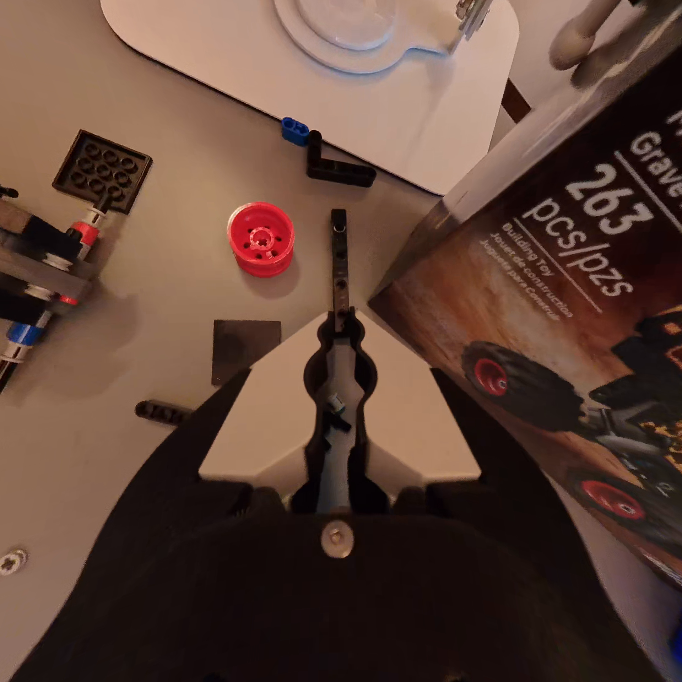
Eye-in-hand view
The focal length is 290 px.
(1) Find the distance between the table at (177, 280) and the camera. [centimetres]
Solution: 14.2
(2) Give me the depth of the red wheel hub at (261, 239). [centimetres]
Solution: 14.5
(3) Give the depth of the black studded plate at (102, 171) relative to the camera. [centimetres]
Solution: 14.0
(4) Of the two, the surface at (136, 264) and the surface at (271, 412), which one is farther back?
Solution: surface at (136, 264)
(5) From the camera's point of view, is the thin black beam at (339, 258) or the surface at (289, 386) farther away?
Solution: thin black beam at (339, 258)
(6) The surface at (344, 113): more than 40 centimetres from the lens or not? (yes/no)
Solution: no
